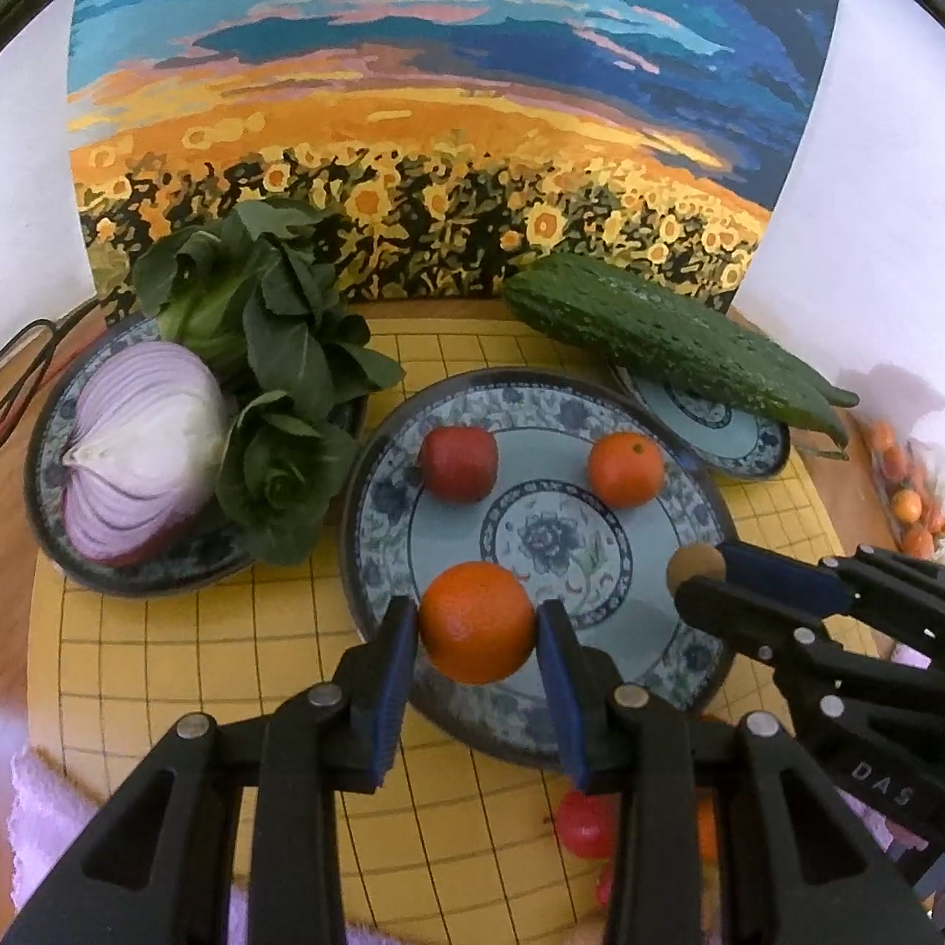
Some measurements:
Q1. To focus on the large orange at 476,618 instead of the red fruit at 456,457, should a photographer set the lens nearer or farther?
A1. Nearer

Q2. Starting a slow upward pan at the bottom of the picture, which would a viewer see before the other: the large orange at 476,618 or the red fruit at 456,457?
A2. The large orange

